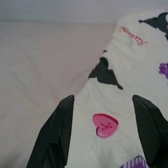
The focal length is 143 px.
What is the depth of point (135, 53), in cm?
54.2
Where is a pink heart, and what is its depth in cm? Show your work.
Location: (105, 125)
Edges: (105, 114), (105, 138)
Apparent size = 138 - 114 = 24 px
True size ~ 6.1 cm
Distance = focal length * true size / apparent size = 143 * 6.1 / 24 = 36.3 cm
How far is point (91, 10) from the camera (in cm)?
83.4
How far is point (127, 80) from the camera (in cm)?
45.5
